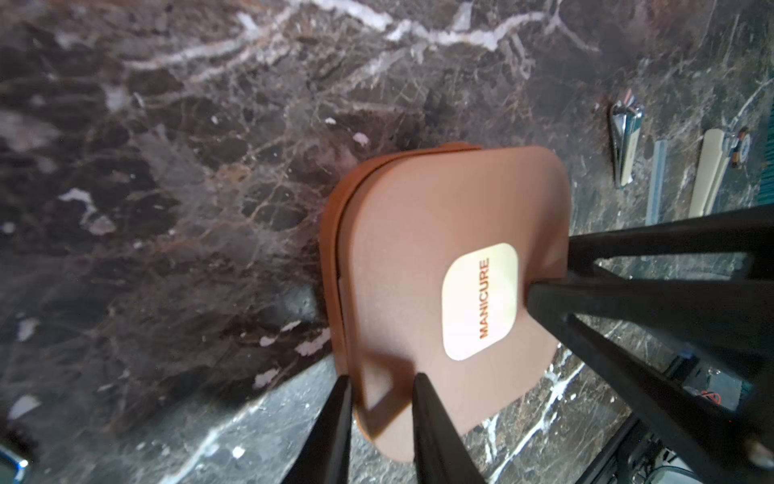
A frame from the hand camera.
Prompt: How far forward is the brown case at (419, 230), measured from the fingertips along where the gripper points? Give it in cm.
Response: 1.4 cm

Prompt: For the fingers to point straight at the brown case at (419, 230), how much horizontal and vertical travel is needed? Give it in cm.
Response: right: 1.2 cm / up: 5.1 cm

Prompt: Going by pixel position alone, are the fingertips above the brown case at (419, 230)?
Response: no

